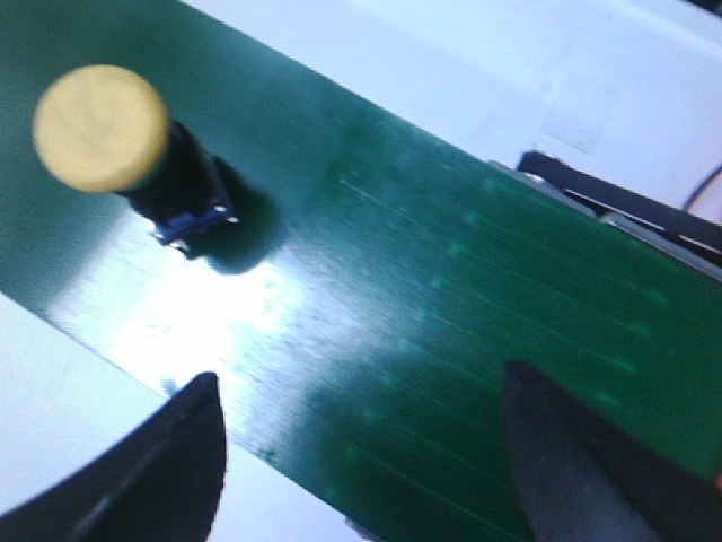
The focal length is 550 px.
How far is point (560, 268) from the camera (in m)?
0.220
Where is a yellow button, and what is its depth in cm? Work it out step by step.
Pixel: (102, 124)
Opposite edges: (34, 128), (168, 128)
Span in the image = 168 - 34 = 134 px
Physical span ≈ 3.6 cm
Depth = focal length × physical span / span in the image = 550 × 3.6 / 134 = 14.8 cm
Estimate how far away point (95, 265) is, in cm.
22.8
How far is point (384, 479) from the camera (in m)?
0.209
